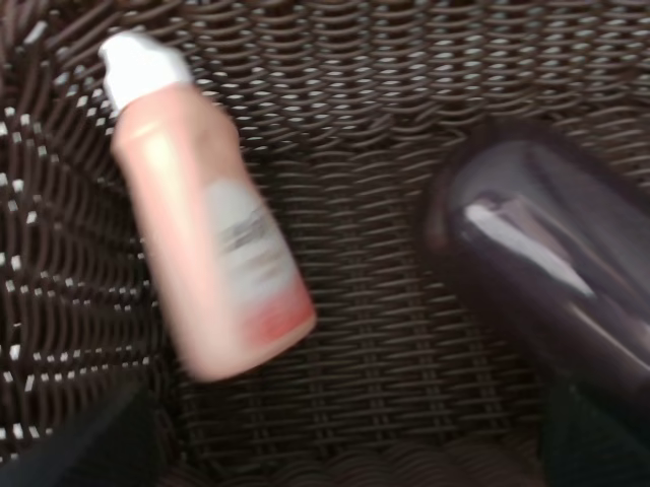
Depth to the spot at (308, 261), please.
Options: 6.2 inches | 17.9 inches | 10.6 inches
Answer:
10.6 inches
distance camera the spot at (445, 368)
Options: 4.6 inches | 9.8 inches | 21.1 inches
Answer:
9.8 inches
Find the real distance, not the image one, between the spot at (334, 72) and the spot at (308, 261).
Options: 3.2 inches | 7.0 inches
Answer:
3.2 inches
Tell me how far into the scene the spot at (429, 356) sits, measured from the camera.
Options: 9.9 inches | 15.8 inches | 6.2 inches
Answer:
9.9 inches
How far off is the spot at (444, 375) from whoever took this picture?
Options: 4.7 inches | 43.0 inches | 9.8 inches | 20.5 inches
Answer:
9.8 inches
